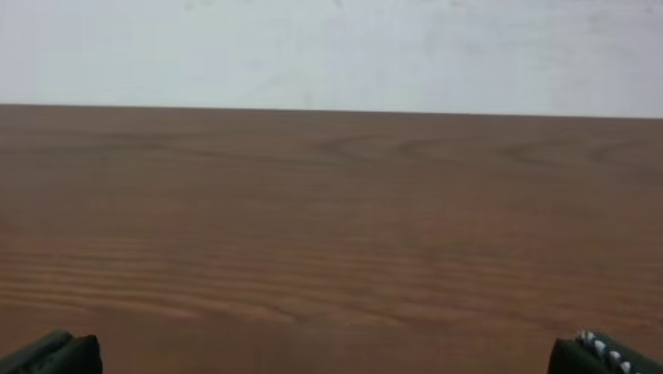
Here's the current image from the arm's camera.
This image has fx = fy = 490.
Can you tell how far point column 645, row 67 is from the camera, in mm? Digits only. 567
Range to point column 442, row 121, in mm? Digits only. 593
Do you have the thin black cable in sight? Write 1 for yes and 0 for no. 0
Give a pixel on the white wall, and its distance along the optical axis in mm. column 341, row 6, 551 millimetres
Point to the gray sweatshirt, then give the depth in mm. Not in the image.
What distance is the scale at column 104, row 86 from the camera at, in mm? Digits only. Not in frame.
